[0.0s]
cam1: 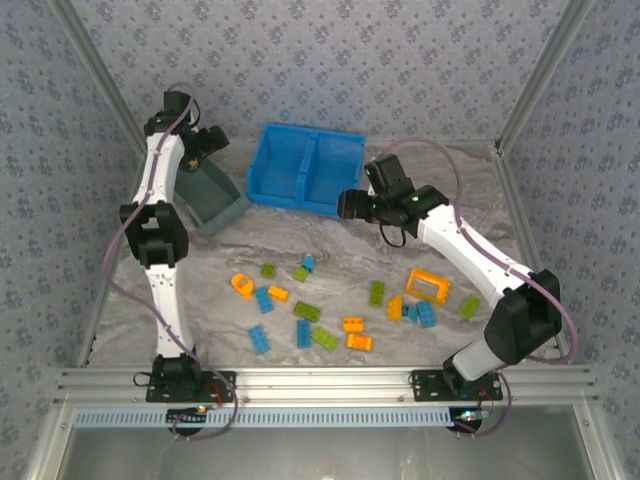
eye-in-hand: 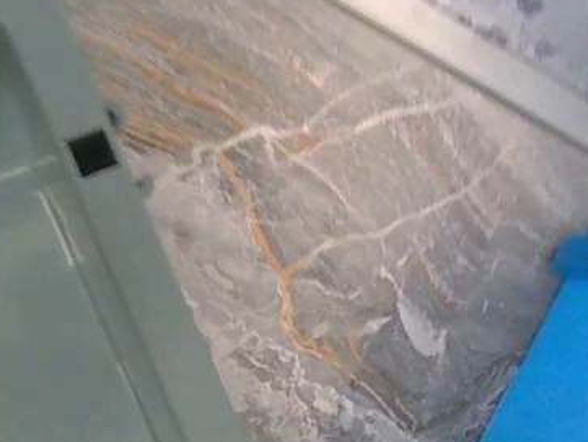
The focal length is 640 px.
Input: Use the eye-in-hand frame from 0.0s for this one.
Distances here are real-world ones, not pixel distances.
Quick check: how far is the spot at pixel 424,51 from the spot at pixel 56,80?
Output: About 190 millimeters
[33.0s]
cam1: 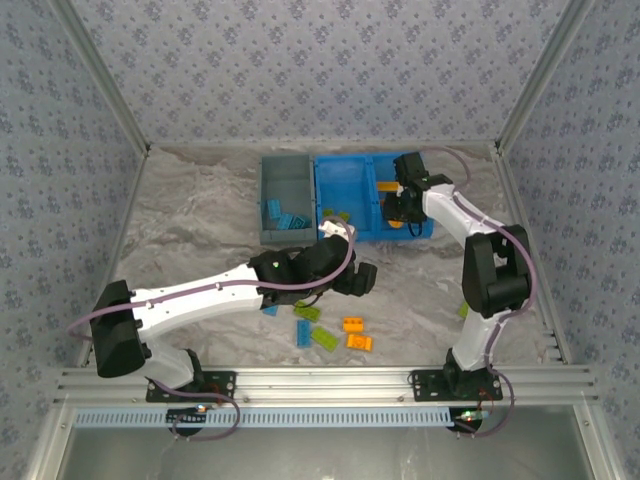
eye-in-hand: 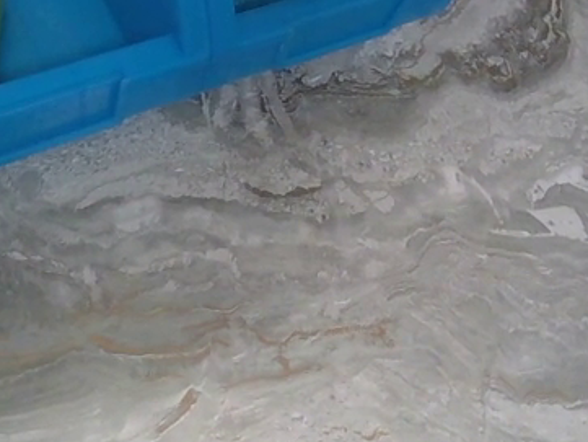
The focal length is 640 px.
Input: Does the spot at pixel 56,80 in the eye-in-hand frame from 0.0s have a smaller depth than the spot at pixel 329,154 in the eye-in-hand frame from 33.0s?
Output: Yes
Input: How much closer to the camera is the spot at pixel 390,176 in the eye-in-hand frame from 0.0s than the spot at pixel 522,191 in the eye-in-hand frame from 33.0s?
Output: 109 millimeters
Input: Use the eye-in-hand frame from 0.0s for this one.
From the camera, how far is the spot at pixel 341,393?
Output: About 241 millimeters
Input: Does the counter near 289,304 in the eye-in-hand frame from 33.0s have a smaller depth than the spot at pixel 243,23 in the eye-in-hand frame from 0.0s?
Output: No
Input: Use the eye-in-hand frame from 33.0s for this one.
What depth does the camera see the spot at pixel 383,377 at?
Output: About 302 millimeters
